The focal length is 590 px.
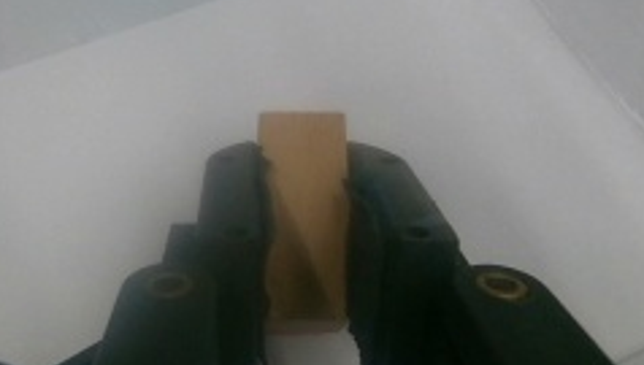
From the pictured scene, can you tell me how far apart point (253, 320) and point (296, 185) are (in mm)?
26

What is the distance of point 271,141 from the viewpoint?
9.8 centimetres

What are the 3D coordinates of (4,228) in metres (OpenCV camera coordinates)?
(-0.063, 0.009, 0.110)

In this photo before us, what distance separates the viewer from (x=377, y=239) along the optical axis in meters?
0.080

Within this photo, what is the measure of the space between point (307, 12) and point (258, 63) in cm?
1.8

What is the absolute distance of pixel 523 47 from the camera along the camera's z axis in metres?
0.140

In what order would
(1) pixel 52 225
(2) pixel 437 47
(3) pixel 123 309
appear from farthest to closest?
(2) pixel 437 47
(1) pixel 52 225
(3) pixel 123 309

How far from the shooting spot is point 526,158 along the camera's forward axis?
5.12 inches

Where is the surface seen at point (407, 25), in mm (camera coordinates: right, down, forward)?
(19, -36, 139)

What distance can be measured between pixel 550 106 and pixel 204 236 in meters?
0.090

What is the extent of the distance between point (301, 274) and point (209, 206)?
0.019 m

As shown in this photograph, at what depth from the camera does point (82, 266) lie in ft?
0.359

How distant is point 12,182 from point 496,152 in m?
0.101

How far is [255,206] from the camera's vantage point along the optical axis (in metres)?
0.084

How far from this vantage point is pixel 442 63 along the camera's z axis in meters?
0.136

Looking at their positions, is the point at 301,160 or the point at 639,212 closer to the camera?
the point at 301,160

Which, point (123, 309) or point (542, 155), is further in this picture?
point (542, 155)

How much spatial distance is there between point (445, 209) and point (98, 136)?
2.89 inches

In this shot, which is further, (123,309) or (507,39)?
(507,39)

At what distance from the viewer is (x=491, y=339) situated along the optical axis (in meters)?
0.065

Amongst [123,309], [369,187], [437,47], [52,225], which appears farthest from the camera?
[437,47]

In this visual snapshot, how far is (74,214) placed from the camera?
11.3 centimetres

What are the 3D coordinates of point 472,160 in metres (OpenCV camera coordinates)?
(0.031, -0.005, 0.128)
